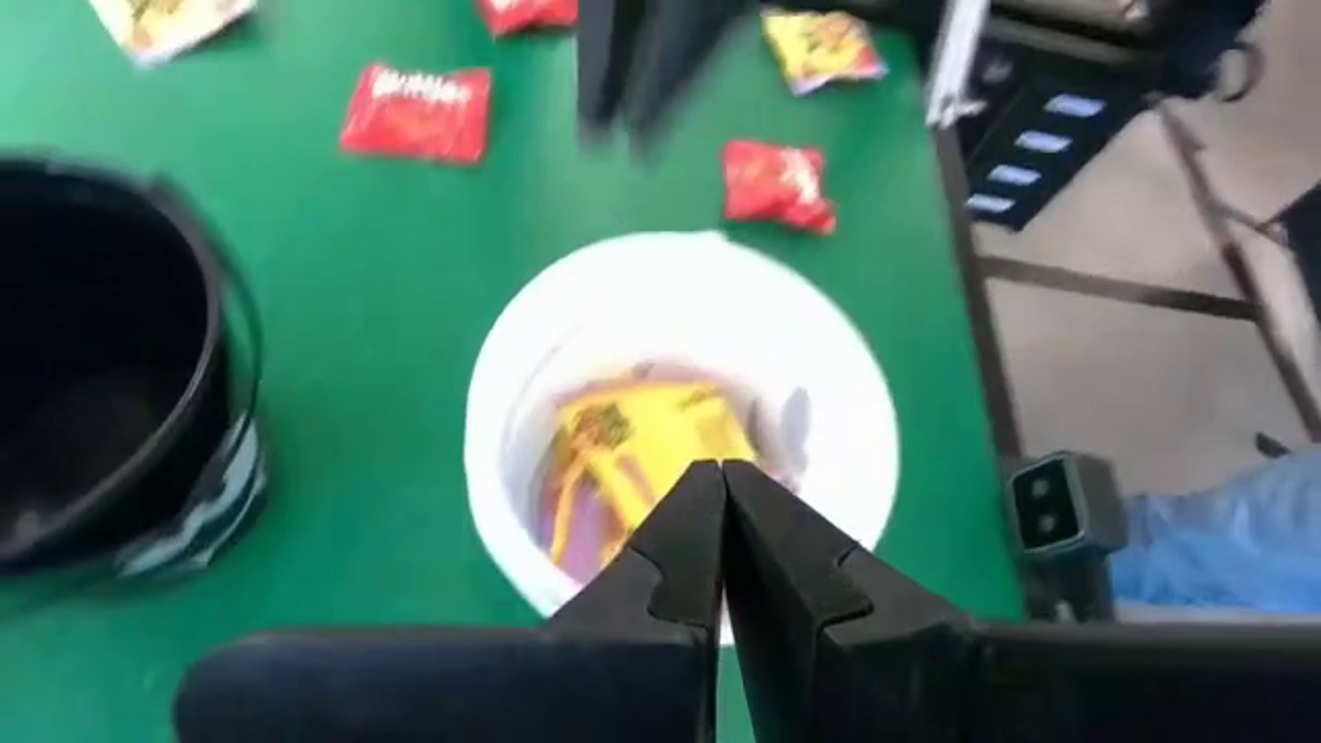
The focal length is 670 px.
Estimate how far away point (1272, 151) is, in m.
2.068
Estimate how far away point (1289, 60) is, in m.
2.346
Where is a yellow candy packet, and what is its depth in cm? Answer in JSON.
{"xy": [822, 48], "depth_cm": 49.8}
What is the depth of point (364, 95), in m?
0.409
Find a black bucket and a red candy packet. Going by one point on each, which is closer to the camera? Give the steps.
Black bucket: pixel (85, 391), depth: about 29.6 cm
Red candy packet: pixel (420, 112), depth: about 41.0 cm
Depths: 29.6 < 41.0
Closer: black bucket
